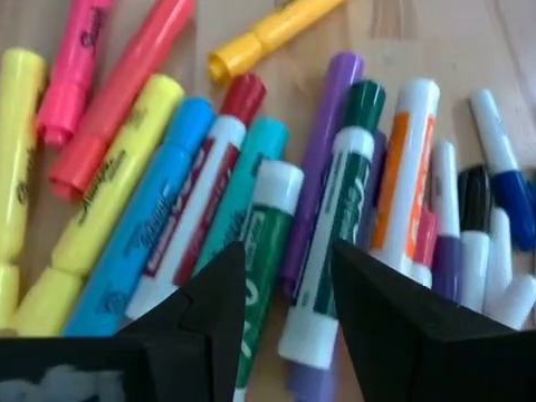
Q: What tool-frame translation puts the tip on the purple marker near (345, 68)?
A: Right 1.2 inches, up 2.1 inches, forward 3.8 inches.
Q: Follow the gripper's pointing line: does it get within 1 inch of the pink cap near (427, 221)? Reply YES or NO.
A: NO.
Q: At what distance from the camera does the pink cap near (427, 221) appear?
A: Around 6.3 inches.
